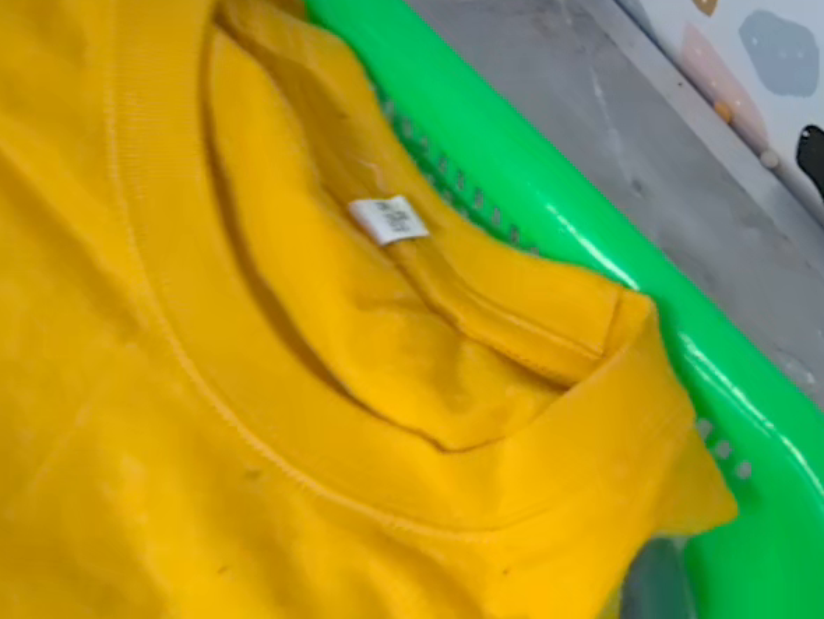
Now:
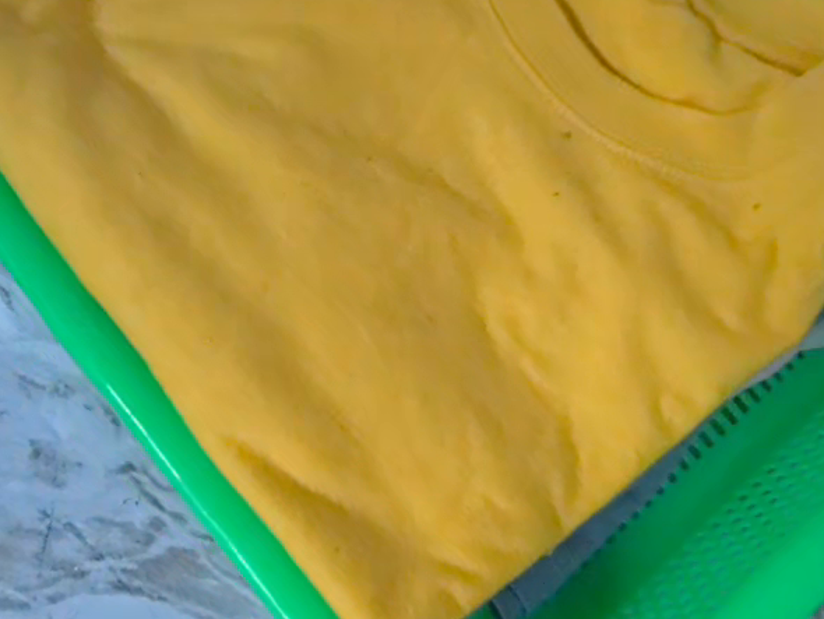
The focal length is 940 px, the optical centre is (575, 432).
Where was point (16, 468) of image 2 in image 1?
out of view
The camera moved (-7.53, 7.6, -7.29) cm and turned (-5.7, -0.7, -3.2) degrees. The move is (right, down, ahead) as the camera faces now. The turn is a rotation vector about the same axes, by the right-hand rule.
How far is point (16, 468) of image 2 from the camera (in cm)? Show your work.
In image 1: out of view, so can't triangulate
Depth ≈ 34.1 cm
